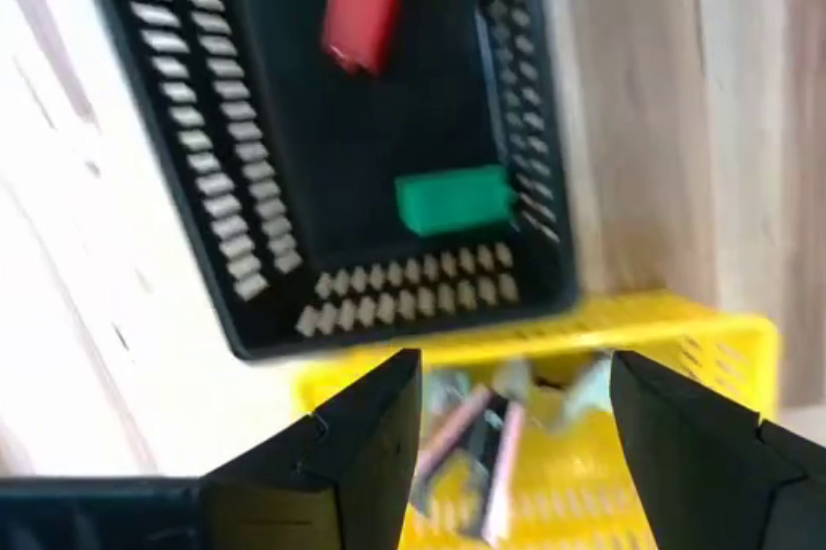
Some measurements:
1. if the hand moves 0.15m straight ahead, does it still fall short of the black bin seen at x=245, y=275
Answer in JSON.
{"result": false}
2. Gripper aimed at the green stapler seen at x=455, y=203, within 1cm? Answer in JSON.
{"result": false}
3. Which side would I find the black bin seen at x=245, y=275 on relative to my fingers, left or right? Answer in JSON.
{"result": "left"}
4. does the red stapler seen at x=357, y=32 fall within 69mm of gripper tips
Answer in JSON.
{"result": false}
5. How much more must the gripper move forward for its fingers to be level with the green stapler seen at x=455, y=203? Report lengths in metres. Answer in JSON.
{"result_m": 0.082}
